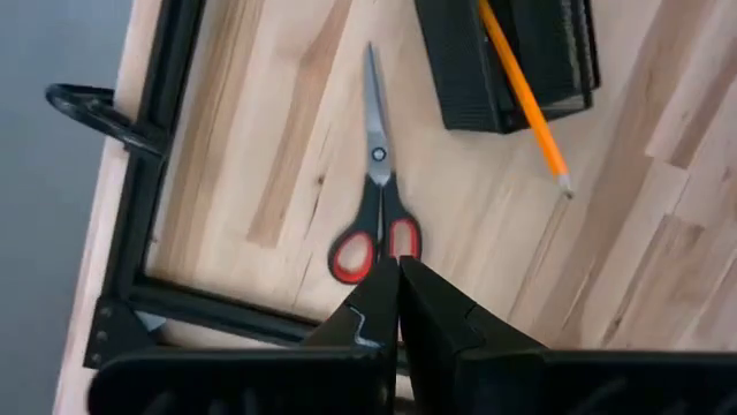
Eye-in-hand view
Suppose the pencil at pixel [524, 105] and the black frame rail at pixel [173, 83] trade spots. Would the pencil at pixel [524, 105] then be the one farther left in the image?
Yes.
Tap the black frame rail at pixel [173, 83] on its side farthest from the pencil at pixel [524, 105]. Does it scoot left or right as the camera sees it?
Right.
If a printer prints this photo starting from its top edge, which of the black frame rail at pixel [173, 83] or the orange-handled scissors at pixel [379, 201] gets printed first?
The black frame rail.
